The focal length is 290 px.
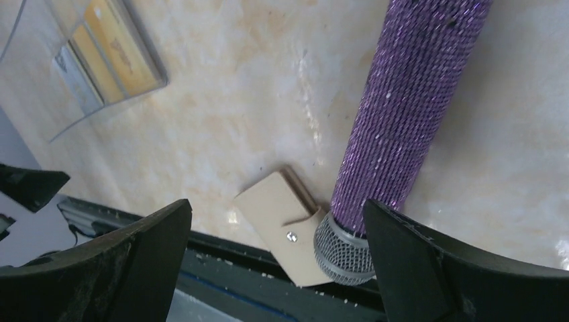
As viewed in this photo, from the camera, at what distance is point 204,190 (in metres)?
0.325

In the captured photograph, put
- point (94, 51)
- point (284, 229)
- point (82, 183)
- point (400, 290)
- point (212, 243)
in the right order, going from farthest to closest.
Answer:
point (82, 183)
point (212, 243)
point (94, 51)
point (284, 229)
point (400, 290)

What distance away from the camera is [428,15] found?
113 mm

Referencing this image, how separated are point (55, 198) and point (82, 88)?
549mm

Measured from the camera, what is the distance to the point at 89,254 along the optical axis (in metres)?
0.075

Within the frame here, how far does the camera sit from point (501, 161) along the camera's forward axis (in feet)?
0.499

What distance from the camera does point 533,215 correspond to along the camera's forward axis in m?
0.156

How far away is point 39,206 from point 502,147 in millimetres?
473

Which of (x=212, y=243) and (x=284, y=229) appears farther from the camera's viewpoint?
(x=212, y=243)

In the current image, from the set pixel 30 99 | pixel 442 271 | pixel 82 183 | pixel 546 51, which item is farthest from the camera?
pixel 82 183

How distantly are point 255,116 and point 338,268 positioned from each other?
128 millimetres

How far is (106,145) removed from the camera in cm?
41.0

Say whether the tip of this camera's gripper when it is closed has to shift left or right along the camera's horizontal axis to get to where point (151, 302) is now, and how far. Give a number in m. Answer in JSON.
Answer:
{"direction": "left", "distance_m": 0.043}

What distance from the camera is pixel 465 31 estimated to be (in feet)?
0.373

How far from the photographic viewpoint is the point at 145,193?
16.23 inches

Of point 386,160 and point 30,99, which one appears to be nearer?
point 386,160

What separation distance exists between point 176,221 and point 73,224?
78.7 cm

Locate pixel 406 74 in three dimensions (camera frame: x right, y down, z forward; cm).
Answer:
(5.3, -3.9, 12.6)

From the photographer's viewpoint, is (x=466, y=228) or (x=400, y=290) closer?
(x=400, y=290)

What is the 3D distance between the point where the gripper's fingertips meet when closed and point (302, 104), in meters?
0.083

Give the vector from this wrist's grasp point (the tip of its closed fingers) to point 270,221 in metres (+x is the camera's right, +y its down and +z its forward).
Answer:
(-0.008, 0.031, 0.108)

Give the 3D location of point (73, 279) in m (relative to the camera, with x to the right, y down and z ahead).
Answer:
(-0.047, 0.026, 0.064)

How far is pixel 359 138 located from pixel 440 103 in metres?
0.041

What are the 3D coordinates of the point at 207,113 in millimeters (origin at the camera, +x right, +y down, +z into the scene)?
(-70, -44, 262)

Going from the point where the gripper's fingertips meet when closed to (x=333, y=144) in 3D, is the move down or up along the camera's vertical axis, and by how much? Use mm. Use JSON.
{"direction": "up", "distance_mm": 33}

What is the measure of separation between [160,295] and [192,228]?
28.4 centimetres

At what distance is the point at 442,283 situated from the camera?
0.077 metres
